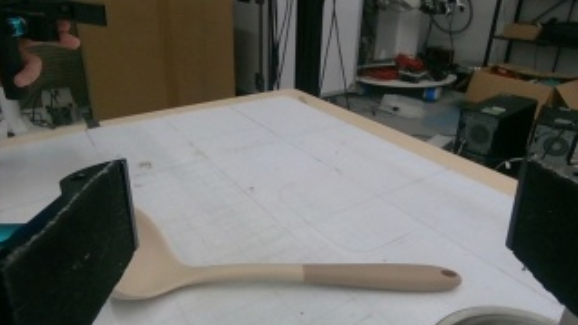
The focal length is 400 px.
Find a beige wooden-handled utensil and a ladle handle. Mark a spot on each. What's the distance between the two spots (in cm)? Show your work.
Beige wooden-handled utensil: pixel (158, 273), depth ≈ 33.5 cm
Ladle handle: pixel (381, 276), depth ≈ 31.8 cm
Offset in the image plane ≈ 18.5 cm
Depth offset = 33.5 - 31.8 = 1.7 cm
Total distance = sqrt(offset in the image plane^2 + depth offset^2) = sqrt(18.5^2 + 1.7^2) = 18.6 cm
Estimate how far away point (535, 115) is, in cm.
178.6
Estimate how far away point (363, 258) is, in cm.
35.4
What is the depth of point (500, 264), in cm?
34.8
